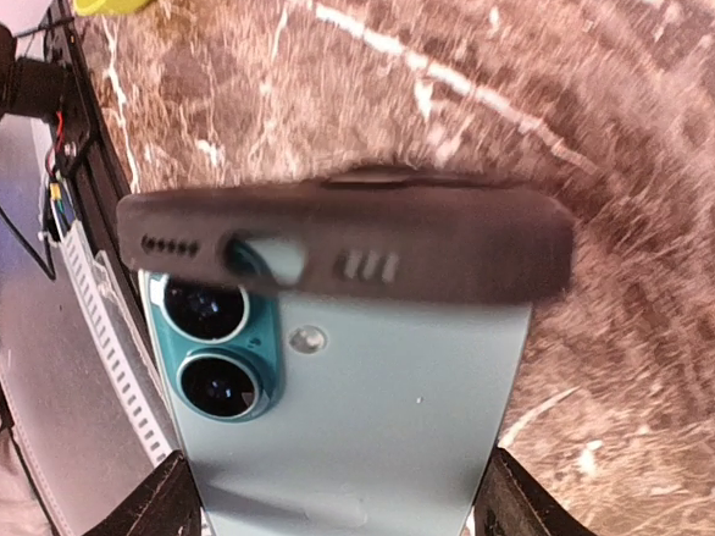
point (x=325, y=303) distance from viewpoint (cm): 6.8
proximity winner point (x=203, y=186) vs point (x=622, y=469): point (x=622, y=469)
point (x=638, y=18) ↔ point (x=79, y=198) distance (cm): 43.7
camera-to-point (x=79, y=198) distance (cm): 32.8
depth at point (x=575, y=141) (cm): 16.2
point (x=598, y=313)–point (x=325, y=303) distance (cm): 14.6
point (x=598, y=313) observed depth (cm): 16.2
point (x=638, y=18) range from camera (cm): 14.1
